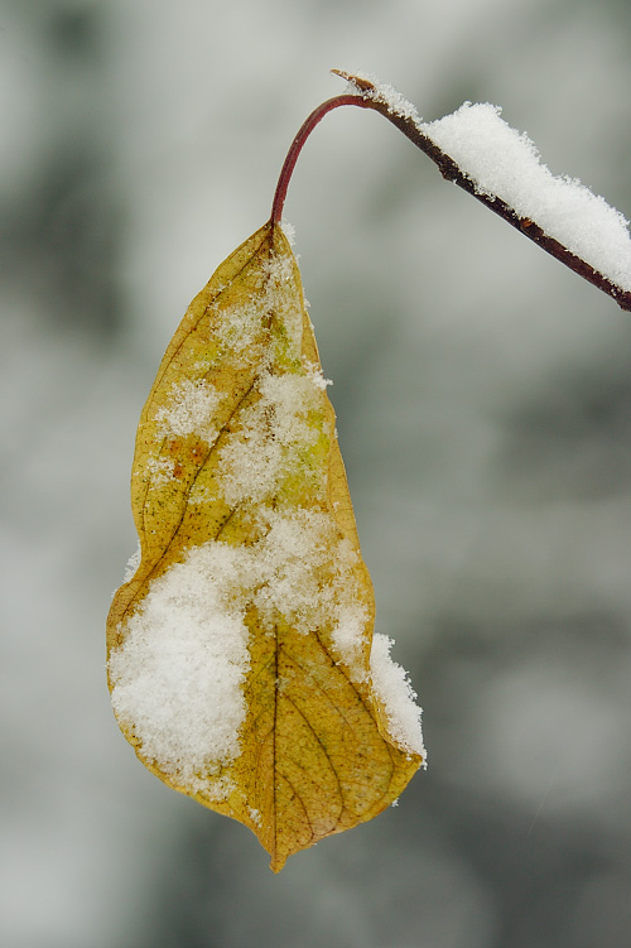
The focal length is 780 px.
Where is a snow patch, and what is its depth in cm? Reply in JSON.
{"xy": [396, 697], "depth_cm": 9.0}
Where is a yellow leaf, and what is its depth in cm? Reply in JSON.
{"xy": [254, 576], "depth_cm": 8.5}
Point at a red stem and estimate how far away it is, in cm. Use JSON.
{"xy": [300, 143], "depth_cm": 7.9}
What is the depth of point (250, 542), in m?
0.085
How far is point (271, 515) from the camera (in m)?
0.085
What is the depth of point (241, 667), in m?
0.085
